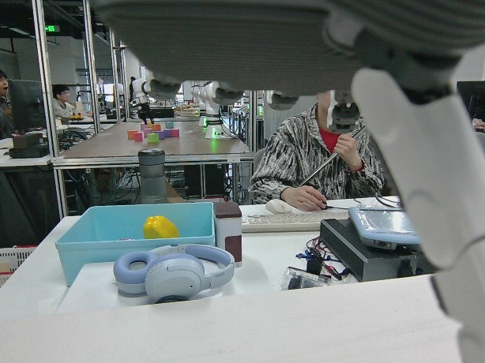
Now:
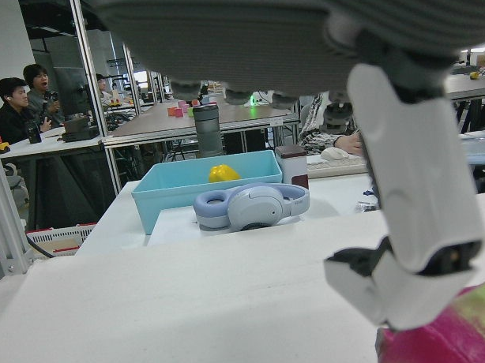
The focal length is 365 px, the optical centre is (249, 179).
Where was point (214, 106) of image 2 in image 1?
[161, 151]
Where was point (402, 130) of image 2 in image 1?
moved
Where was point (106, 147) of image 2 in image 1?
[55, 167]
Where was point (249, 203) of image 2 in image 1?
[166, 276]
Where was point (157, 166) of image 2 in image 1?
[92, 209]
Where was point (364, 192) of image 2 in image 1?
[297, 255]
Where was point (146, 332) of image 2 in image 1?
out of view
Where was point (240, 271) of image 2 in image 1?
[141, 357]
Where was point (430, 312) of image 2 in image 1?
out of view
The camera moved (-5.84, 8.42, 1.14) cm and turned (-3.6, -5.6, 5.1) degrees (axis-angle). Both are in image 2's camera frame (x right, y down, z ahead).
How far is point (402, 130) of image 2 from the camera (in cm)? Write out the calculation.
Match in image 1: it moved, so can't triangulate
Depth ≈ 7.4 cm
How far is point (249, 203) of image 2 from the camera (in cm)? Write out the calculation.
Match in image 1: (166, 276)
Lens distortion: small
Corrected for the turn = (166, 276) rotated by (3.6, 5.6, -5.1) degrees = (211, 256)
Shift in y = 256 - 203 = 53 px
Pixels from centre = 256 - 179 = 77 px
Depth = (focal length × move down - pixels from centre × move ahead) / shift = (365 × 8.42 - 77 × 1.14) / 53 = (3073.3 - 87.78) / 53 = 2985.52 / 53 = 56.3 cm
